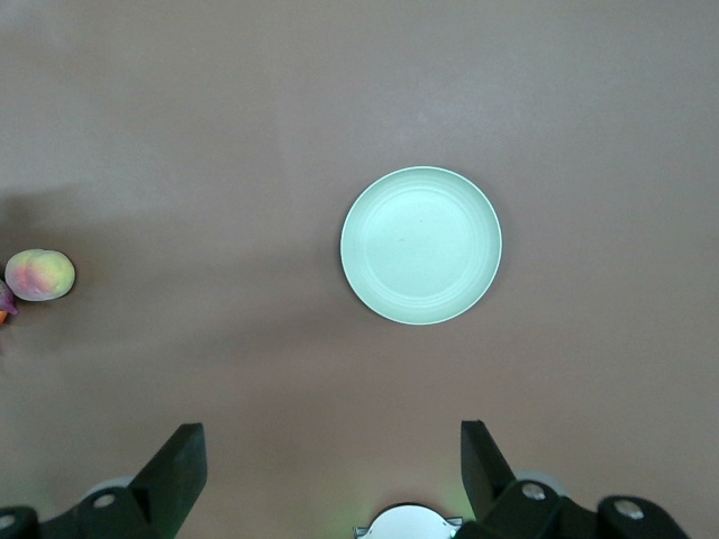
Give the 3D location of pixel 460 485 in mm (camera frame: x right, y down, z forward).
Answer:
(162, 355, 715)

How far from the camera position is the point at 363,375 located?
2.225 feet

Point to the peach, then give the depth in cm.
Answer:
(39,274), 60.0 cm

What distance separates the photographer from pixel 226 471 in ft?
2.38

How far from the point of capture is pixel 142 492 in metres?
0.11

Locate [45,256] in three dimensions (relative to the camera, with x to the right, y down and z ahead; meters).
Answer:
(-0.448, -0.021, 0.609)

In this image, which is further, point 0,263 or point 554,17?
point 0,263

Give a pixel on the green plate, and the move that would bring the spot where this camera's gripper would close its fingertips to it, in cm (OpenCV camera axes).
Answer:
(421, 246), offset (9.7, -9.6, 46.5)

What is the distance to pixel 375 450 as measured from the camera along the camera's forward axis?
707 millimetres

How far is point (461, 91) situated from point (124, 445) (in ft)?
2.52

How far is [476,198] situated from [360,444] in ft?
1.41

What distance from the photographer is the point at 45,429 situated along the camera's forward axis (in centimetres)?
72.2

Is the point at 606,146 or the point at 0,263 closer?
the point at 606,146

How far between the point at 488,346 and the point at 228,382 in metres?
0.41

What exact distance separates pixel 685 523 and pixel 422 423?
471 millimetres

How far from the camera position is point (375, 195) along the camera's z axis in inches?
23.97

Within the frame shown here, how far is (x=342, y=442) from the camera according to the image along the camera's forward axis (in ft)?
2.32

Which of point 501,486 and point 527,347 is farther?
point 527,347

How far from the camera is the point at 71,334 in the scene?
683 millimetres
